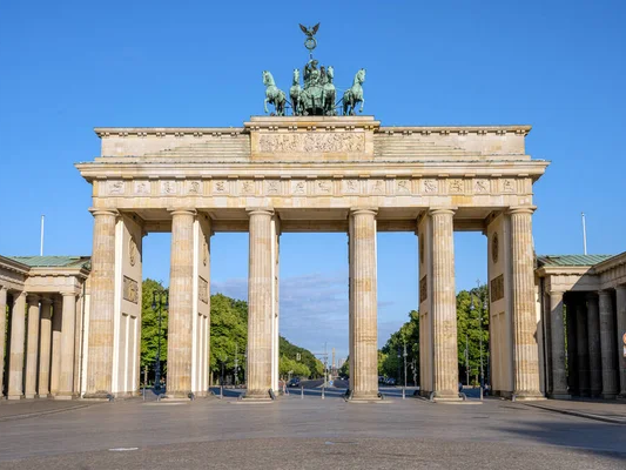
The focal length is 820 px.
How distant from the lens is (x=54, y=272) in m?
52.9

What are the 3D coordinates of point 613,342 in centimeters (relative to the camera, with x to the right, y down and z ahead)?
(1913, 684, 5237)

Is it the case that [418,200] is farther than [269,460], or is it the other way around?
[418,200]

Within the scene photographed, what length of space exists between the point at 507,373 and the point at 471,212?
1069 centimetres

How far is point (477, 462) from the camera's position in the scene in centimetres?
1636

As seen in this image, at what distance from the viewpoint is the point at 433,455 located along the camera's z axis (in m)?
17.7

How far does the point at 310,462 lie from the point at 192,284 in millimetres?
36946

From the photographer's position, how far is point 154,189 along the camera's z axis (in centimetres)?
5241

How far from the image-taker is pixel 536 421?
30.6 meters

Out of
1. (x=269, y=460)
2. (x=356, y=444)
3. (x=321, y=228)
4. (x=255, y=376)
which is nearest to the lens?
(x=269, y=460)

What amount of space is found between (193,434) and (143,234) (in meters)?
36.8

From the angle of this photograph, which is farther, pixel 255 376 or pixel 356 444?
pixel 255 376

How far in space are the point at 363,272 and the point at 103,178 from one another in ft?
57.2

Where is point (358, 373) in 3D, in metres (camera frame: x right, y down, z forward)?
(2.81, 8.46, 50.52)

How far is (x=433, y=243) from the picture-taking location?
52.0 meters

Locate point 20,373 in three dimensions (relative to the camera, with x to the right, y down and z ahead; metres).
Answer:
(-18.52, 8.74, 52.25)

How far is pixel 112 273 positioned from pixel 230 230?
10.5 metres

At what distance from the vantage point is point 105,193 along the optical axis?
172ft

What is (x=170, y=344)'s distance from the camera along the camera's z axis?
51.2 m

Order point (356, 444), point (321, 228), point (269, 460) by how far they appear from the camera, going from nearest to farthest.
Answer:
point (269, 460)
point (356, 444)
point (321, 228)

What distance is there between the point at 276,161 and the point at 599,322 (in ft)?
78.6

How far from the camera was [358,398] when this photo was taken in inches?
1942

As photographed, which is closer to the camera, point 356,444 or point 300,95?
point 356,444
